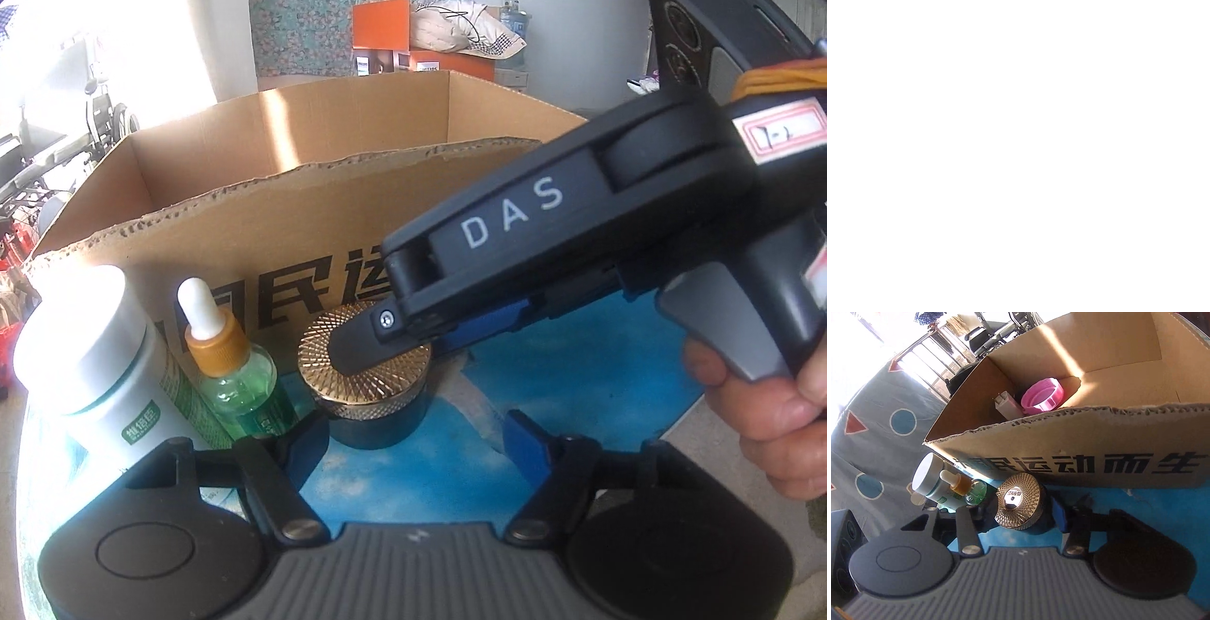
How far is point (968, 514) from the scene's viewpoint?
85 mm

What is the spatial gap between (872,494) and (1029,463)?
50.24 inches

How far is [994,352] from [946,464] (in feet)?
0.796

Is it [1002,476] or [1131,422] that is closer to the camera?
[1131,422]

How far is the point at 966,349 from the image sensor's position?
5.634 feet

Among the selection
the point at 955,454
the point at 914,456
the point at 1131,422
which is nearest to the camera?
the point at 1131,422

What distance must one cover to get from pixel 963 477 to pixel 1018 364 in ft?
0.820

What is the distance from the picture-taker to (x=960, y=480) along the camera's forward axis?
0.178 m

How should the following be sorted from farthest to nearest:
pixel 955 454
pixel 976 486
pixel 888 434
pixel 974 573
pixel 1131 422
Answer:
pixel 888 434
pixel 955 454
pixel 976 486
pixel 1131 422
pixel 974 573

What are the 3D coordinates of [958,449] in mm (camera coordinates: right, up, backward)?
(-72, 8, -190)

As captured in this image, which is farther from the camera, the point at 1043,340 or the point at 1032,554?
the point at 1043,340

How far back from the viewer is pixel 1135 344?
19.1 cm

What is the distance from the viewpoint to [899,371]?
1.086 metres

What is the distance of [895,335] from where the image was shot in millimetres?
1179

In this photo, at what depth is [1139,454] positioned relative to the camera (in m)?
0.093

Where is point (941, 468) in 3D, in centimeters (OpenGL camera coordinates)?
(-9.5, -1.3, -19.2)

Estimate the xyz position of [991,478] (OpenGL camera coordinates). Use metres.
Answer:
(-0.047, -0.033, -0.267)

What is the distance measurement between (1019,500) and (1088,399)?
18.8cm

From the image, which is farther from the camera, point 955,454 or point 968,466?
point 968,466

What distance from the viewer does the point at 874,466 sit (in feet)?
2.978

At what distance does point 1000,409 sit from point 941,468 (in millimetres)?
150

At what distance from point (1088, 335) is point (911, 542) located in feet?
1.025

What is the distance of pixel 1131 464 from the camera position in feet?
0.348
